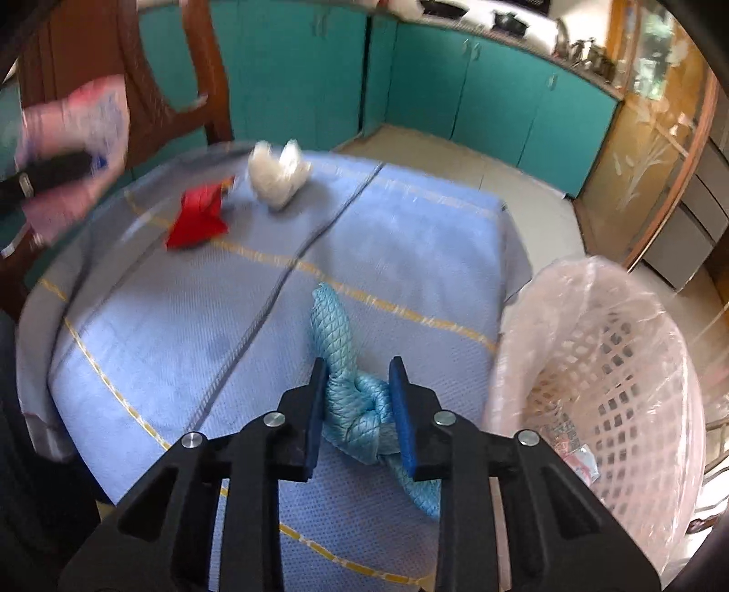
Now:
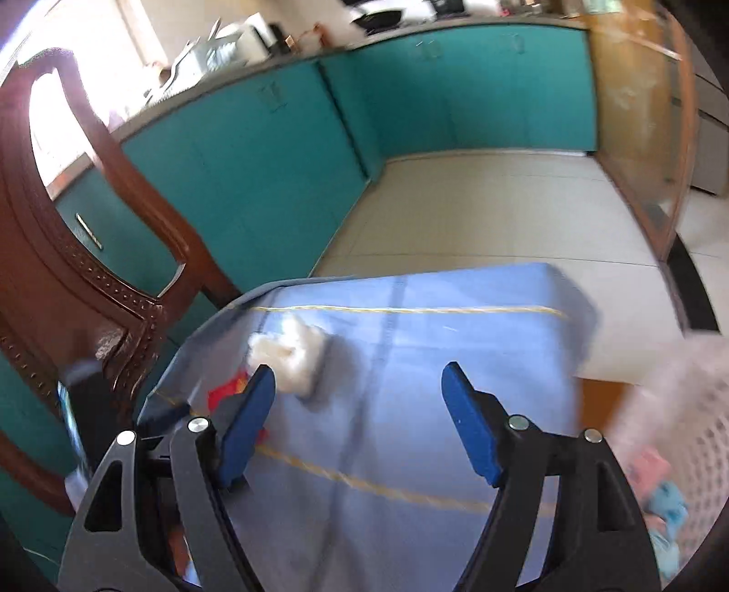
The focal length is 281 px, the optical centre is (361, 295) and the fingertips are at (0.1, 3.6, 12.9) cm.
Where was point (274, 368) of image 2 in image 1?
[266, 171]
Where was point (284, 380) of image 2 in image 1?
[272, 181]
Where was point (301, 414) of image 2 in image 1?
[267, 222]
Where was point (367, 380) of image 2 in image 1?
[334, 214]
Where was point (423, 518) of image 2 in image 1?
[363, 313]
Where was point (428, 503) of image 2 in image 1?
[371, 303]
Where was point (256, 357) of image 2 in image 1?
[255, 158]
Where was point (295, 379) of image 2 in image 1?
[280, 184]
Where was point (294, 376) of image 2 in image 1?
[280, 182]
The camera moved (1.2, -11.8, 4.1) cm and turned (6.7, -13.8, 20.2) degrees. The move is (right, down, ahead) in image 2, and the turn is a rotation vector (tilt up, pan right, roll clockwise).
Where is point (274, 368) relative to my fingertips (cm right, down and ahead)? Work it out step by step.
In image 1: (266, 171)
Lens distortion: too large to triangulate
Depth ≈ 21.2 cm
Right of the camera ≈ -6.9 cm
Down from the camera ≈ 5.9 cm
Offset = (right, down, depth) − fingertips = (-6.9, 5.9, 21.2) − (0.1, 3.6, 12.9) = (-7.0, 2.3, 8.3) cm
Between the fingers? no
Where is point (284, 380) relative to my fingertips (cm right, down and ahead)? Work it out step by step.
In image 1: (272, 181)
Lens distortion: too large to triangulate
Depth ≈ 21.3 cm
Right of the camera ≈ -6.1 cm
Down from the camera ≈ 6.8 cm
Offset = (right, down, depth) − fingertips = (-6.1, 6.8, 21.3) − (0.1, 3.6, 12.9) = (-6.2, 3.2, 8.4) cm
Between the fingers? no
